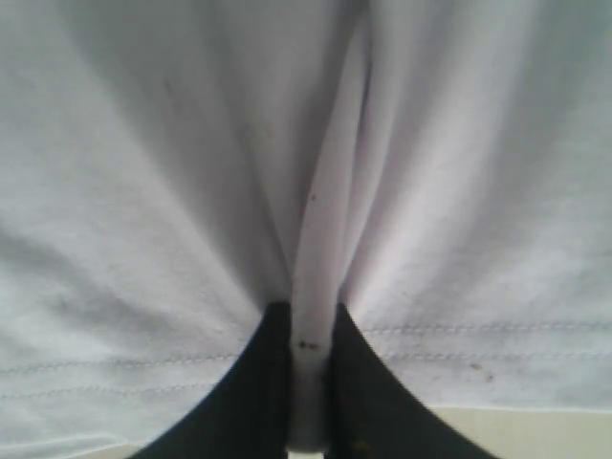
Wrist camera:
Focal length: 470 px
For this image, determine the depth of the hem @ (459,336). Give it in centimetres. Depth: 12.9 cm.
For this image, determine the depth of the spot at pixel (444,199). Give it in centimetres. Depth: 11.3 cm.
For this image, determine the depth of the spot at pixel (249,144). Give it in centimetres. Depth: 10.6 cm.
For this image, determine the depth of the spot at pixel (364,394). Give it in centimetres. Depth: 7.8 cm.
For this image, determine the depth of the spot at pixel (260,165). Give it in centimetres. Depth: 10.8 cm.
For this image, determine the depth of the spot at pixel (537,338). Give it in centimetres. Depth: 12.8 cm.
